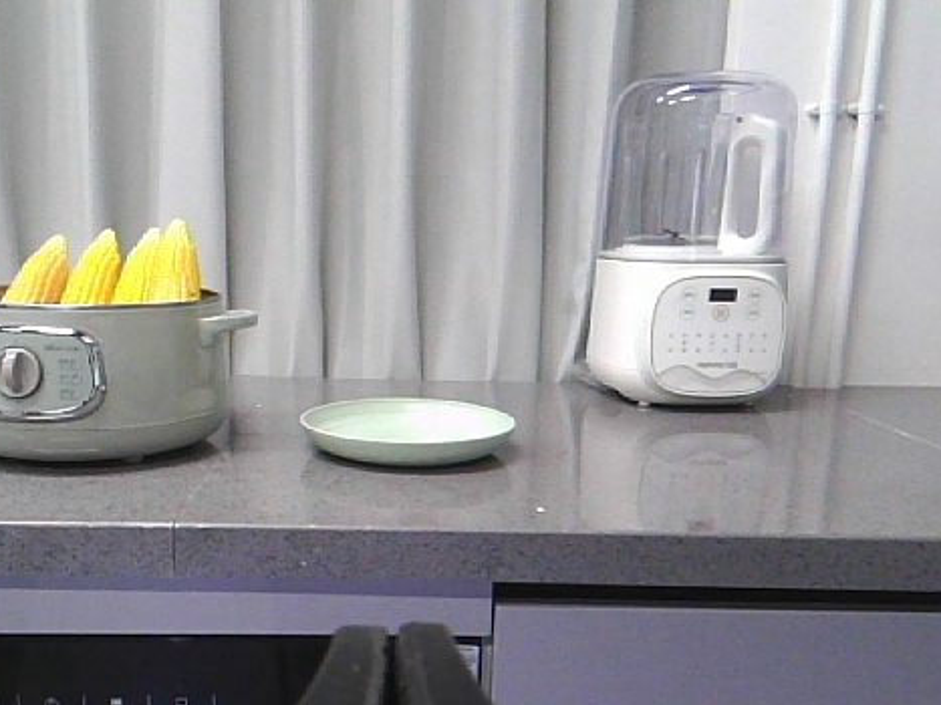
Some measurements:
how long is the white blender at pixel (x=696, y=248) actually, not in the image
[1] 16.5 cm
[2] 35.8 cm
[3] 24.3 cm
[2]
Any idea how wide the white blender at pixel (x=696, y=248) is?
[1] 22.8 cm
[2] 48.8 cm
[1]
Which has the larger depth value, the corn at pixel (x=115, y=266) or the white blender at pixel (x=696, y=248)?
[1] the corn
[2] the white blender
[2]
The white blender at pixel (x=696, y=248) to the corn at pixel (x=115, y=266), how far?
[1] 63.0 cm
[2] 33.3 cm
[1]
